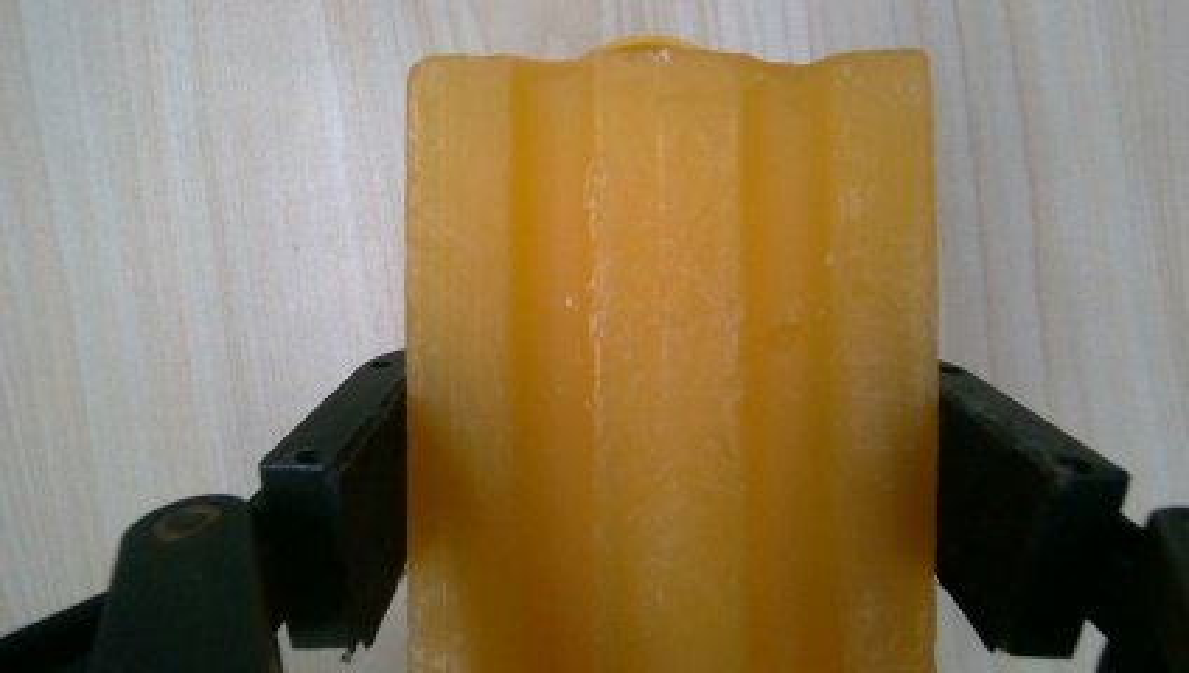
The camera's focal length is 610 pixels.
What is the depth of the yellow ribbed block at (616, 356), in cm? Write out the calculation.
Real size ≈ 6.7 cm
Edges: (408, 356), (935, 356)
Apparent size = 935 − 408 = 527 px
Depth = focal length × real size / apparent size = 610 × 6.7 / 527 = 7.8 cm
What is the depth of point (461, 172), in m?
0.077
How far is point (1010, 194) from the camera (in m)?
0.162
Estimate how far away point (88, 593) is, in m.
0.166
